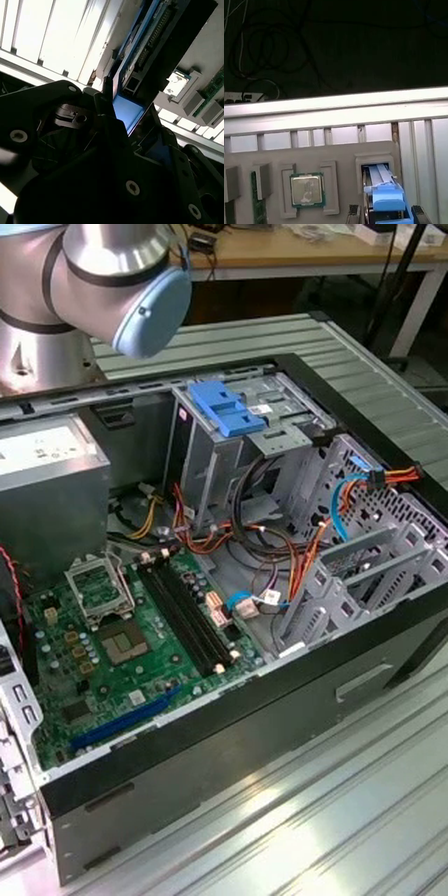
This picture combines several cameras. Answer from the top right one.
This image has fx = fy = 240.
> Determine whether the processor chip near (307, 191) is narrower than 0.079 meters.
Yes.
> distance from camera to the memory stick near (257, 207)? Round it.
0.26 meters.
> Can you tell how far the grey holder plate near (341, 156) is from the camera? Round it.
That's 0.28 meters.
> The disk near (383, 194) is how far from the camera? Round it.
About 0.14 meters from the camera.
